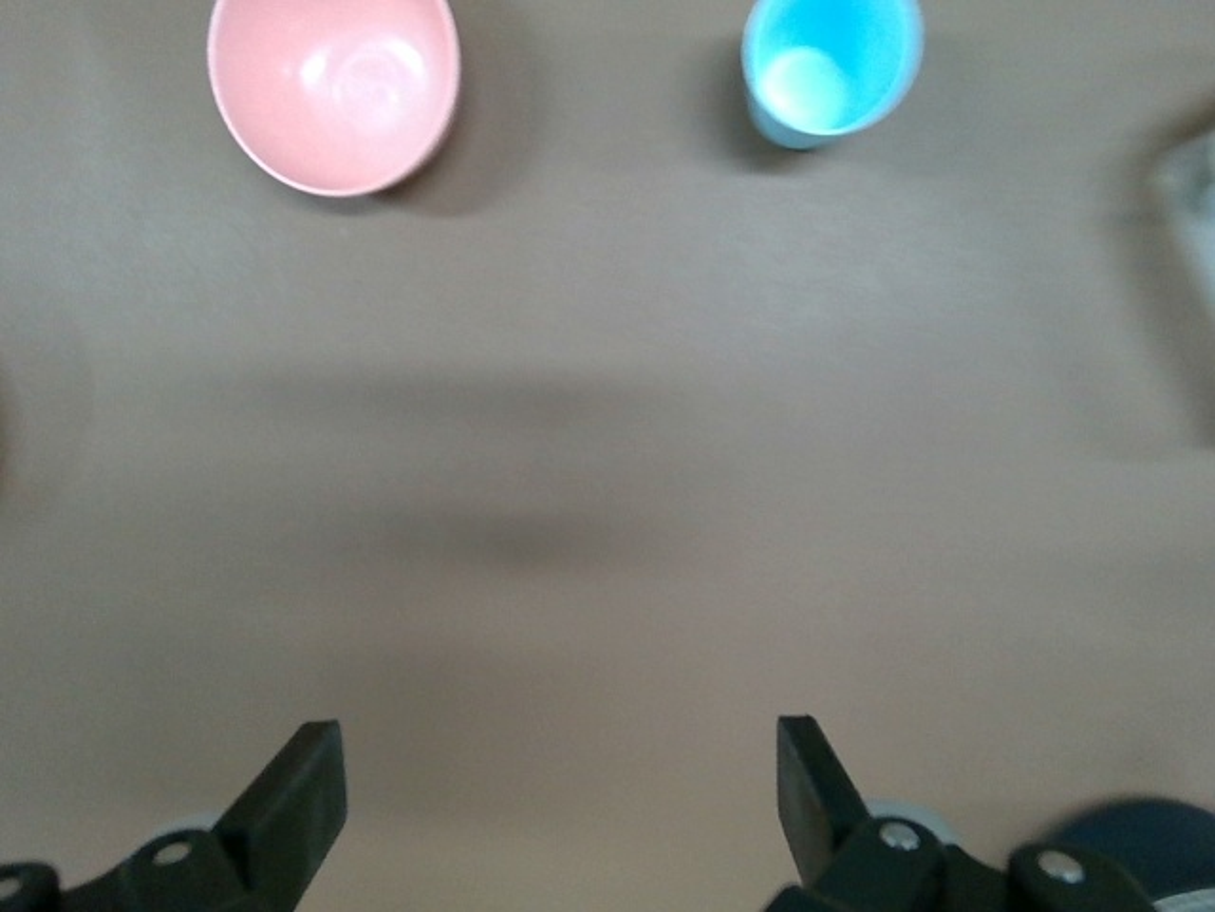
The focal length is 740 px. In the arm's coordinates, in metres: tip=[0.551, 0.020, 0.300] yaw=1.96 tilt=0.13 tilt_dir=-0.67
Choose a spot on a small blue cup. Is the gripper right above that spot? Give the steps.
Small blue cup: pixel (828, 65)
Where the gripper would land: (644, 466)
Offset right in the image ≈ 0.106 m
Offset up in the image ≈ 0.231 m
Image right, in the arm's axes = (cos(yaw), sin(yaw)) = (cos(1.96), sin(1.96)) = (-0.379, 0.925)
Image up, in the arm's axes = (-sin(yaw), cos(yaw)) = (-0.925, -0.379)
Move = offset right × image right + offset up × image up = 0.106 × (-0.379, 0.925) + 0.231 × (-0.925, -0.379) = (-0.254, 0.011) m
New position = tip + move = (0.551, 0.020) + (-0.254, 0.011) = (0.297, 0.031) m
Length of the move = √((-0.254)² + 0.011²) = 0.254 m
Lined up (within 0.02 m)? 0.254 ≥ 0.02, so no
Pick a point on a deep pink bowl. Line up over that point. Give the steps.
Deep pink bowl: pixel (335, 90)
Where the gripper would land: (644, 466)
Offset right in the image ≈ -0.179 m
Offset up in the image ≈ 0.227 m
Image right, in the arm's axes = (cos(yaw), sin(yaw)) = (cos(1.96), sin(1.96)) = (-0.379, 0.925)
Image up, in the arm's axes = (-sin(yaw), cos(yaw)) = (-0.925, -0.379)
Move = offset right × image right + offset up × image up = -0.179 × (-0.379, 0.925) + 0.227 × (-0.925, -0.379) = (-0.142, -0.252) m
New position = tip + move = (0.551, 0.020) + (-0.142, -0.252) = (0.409, -0.232) m
Length of the move = √((-0.142)² + (-0.252)²) = 0.289 m
Lined up to begin with (within 0.02 m)? 0.289 ≥ 0.02, so no
